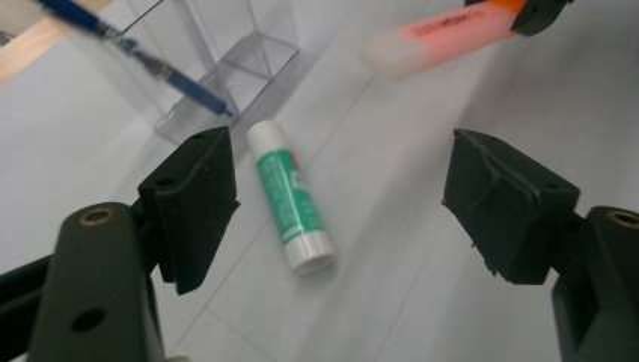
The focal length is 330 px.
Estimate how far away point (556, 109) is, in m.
0.221
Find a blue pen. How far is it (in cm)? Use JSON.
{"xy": [83, 17], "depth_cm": 16.9}
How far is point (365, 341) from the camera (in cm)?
16.7
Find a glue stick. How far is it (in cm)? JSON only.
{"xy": [309, 252], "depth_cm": 16.8}
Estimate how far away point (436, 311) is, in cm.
17.0
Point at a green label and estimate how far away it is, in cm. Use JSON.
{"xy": [296, 214], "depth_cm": 17.8}
